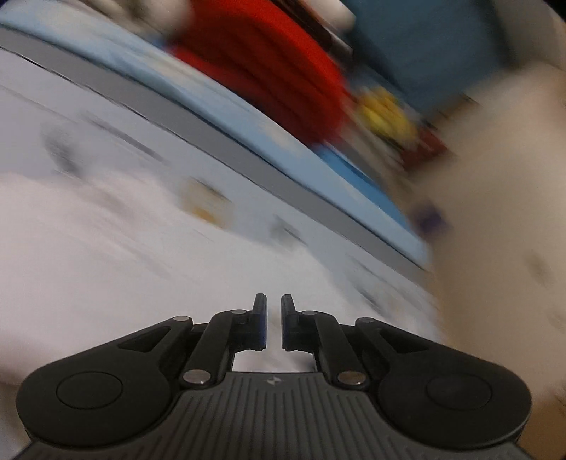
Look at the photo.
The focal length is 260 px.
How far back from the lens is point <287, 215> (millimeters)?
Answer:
It's 496 millimeters away.
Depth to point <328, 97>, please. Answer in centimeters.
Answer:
Looks like 60.9 centimeters.
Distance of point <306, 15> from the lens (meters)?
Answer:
0.511 meters.
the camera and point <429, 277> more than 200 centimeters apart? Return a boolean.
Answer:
False
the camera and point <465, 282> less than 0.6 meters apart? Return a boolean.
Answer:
False
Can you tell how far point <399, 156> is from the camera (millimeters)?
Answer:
Its depth is about 1503 millimeters.
